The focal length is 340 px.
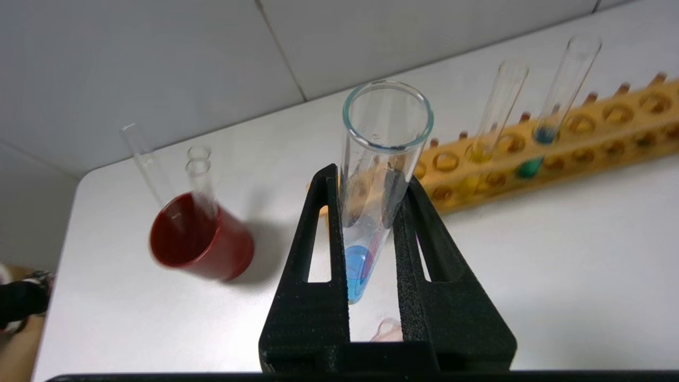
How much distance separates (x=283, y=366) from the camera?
0.071 meters

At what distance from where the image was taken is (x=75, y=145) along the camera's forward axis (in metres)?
0.502

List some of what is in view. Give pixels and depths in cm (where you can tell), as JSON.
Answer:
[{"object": "dark red cup", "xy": [199, 239], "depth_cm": 39.8}, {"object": "tube", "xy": [384, 122]}]

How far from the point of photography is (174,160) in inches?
20.61

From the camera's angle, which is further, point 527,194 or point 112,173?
point 112,173

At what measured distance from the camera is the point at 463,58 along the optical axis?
47.5 centimetres

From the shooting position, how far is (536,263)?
0.340 m

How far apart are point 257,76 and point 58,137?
302 millimetres

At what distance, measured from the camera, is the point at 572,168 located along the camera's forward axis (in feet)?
1.153

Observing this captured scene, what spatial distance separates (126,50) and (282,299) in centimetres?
42.5

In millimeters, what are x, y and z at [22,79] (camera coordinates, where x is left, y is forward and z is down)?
(365, 394, -127)

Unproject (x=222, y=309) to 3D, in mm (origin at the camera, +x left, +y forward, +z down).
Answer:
(132, 396, 141)

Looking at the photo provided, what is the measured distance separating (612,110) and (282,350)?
1.187ft

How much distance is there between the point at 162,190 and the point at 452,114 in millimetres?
421

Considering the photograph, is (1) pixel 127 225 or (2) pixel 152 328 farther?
(1) pixel 127 225

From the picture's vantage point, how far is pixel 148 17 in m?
0.359

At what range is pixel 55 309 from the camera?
0.452 meters

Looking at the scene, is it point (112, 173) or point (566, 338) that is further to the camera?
point (112, 173)
